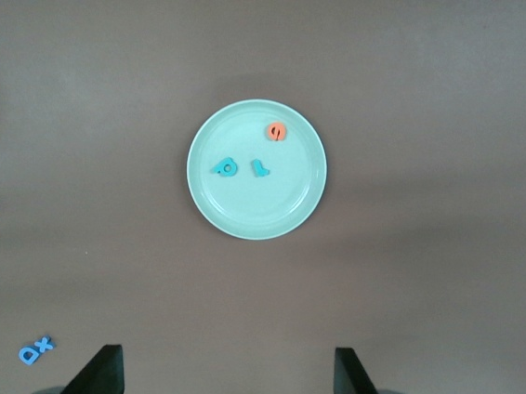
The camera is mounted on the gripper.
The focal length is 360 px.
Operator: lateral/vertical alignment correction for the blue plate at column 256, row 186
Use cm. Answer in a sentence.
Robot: Go 1.6 centimetres right and 7.3 centimetres up.
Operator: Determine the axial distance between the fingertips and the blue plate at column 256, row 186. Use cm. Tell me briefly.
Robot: About 38.3 centimetres along the axis.
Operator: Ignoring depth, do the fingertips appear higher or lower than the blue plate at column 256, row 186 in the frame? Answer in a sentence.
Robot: In the frame, the fingertips appear lower than the blue plate at column 256, row 186.
